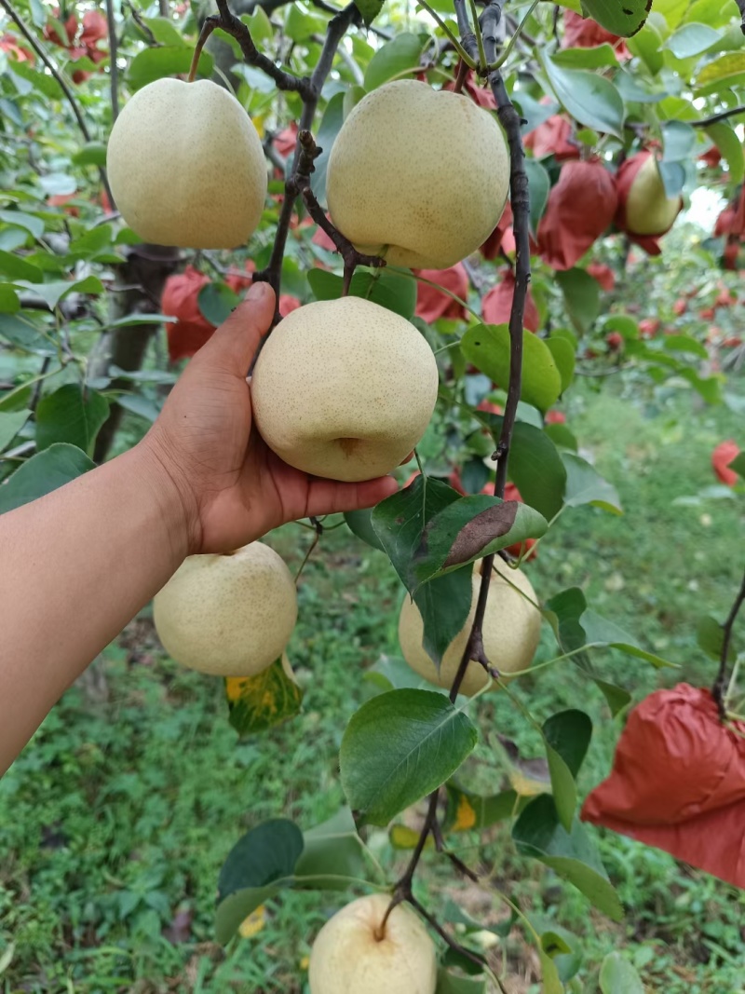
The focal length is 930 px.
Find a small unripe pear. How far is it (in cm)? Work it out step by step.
Pixel: (188, 166)
Endpoints: (148, 85), (227, 248)
Apparent size = √((227 − 148)² + (248 − 85)²) = 181 px
Actual size ≈ 9.4 cm
Depth = focal length × actual size ÷ apparent size = 930 × 9.4 ÷ 181 = 48.3 cm
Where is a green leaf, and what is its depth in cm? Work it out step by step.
Pixel: (403, 548)
Endpoints: (405, 488), (441, 657)
Apparent size = √((441 − 405)² + (657 − 488)²) = 173 px
Actual size ≈ 9.0 cm
Depth = focal length × actual size ÷ apparent size = 930 × 9.0 ÷ 173 = 48.4 cm
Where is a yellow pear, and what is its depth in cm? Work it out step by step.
Pixel: (417, 175)
Endpoints: (413, 266), (421, 84)
Apparent size = √((421 − 413)² + (266 − 84)²) = 182 px
Actual size ≈ 8.7 cm
Depth = focal length × actual size ÷ apparent size = 930 × 8.7 ÷ 182 = 44.5 cm
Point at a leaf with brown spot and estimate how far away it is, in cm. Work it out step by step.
Pixel: (473, 533)
Endpoints: (413, 558), (535, 509)
Apparent size = √((535 − 413)² + (558 − 509)²) = 131 px
Actual size ≈ 6.1 cm
Depth = focal length × actual size ÷ apparent size = 930 × 6.1 ÷ 131 = 43.3 cm
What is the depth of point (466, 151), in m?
0.438
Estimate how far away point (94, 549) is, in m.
0.494
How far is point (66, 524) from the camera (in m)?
0.490
